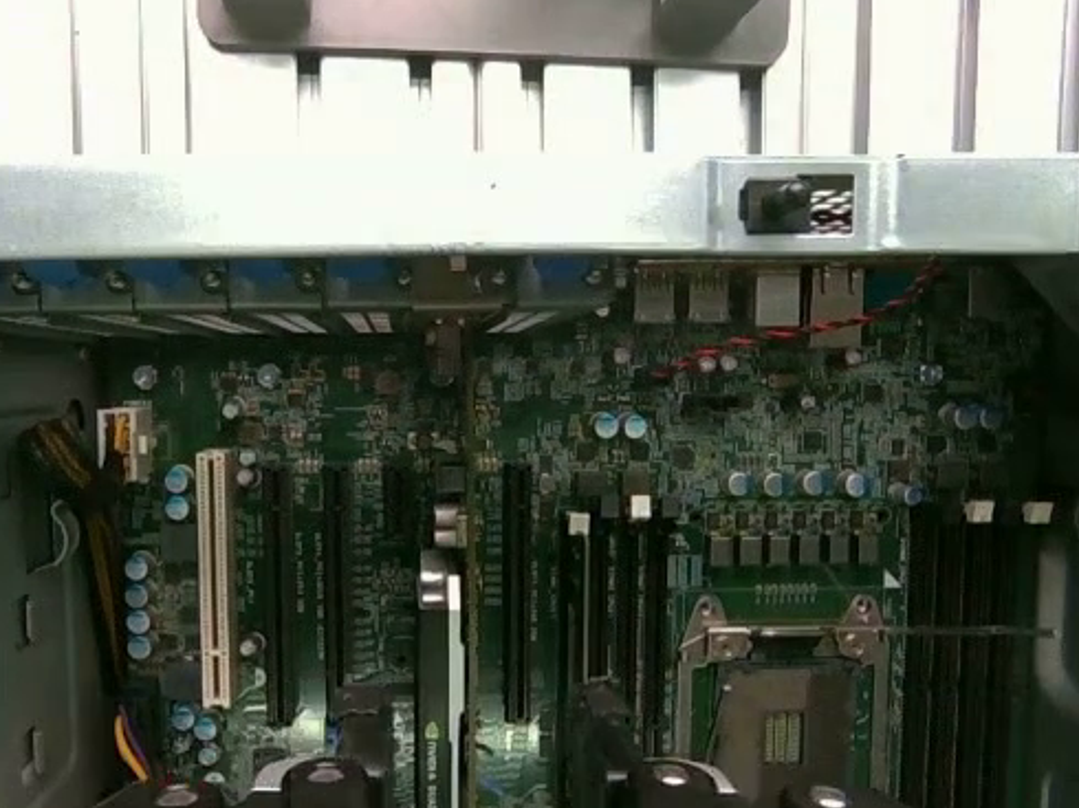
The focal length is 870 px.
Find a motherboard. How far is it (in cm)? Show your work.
Location: (415, 529)
Edges: (128, 670), (1003, 539)
Span in pixels = sqrt((1003 - 128)**2 + (670 - 539)**2) = 885 px
Physical span ~ 31.0 cm
Distance = focal length * physical span / span in pixels = 870 * 31.0 / 885 = 30.5 cm
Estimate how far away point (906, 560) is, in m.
0.30
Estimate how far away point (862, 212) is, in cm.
14.7
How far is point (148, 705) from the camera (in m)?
0.29
